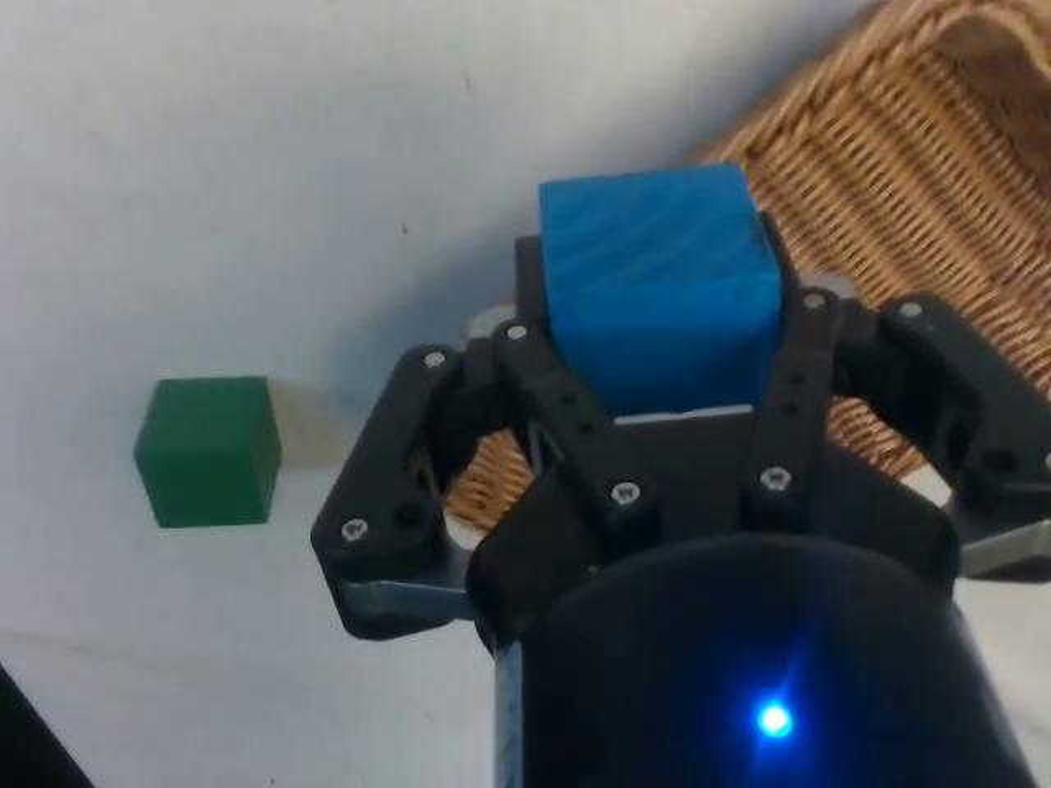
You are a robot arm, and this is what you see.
Prompt: Panning which way, left or right, would carry the green cube at pixel (x=209, y=447) out of view before it ever reaches the centre?
Response: right

Prompt: Cropping away the half of the image with the part of the basket at pixel (x=895, y=160), which half would be kept, right or left?
Response: left

